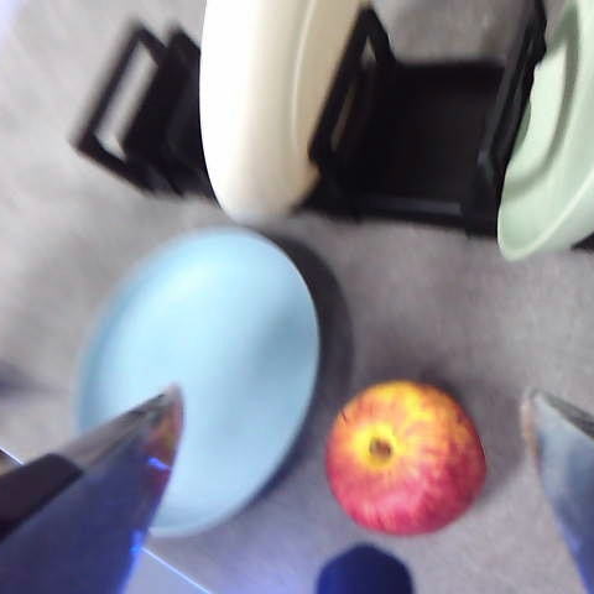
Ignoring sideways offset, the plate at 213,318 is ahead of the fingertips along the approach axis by twenty-five centimetres.
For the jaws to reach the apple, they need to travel two centimetres right, eight centimetres down and nine centimetres forward.
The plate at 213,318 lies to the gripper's left.
